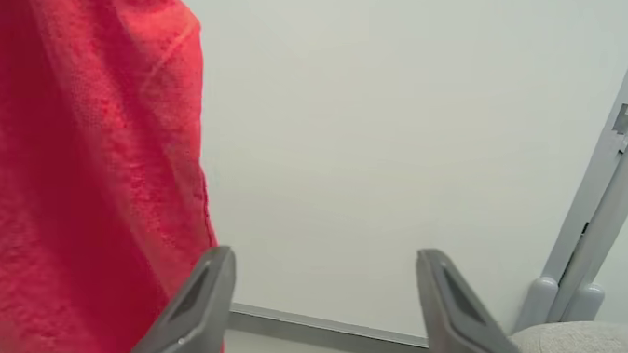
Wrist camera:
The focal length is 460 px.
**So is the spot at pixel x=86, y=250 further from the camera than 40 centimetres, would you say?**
no

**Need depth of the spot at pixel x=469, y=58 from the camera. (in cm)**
58 centimetres

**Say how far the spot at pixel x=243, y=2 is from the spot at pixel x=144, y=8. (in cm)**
43 centimetres

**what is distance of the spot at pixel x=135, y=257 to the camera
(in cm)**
22 centimetres

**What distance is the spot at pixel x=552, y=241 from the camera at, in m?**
0.65 metres

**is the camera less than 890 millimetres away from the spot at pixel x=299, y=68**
yes

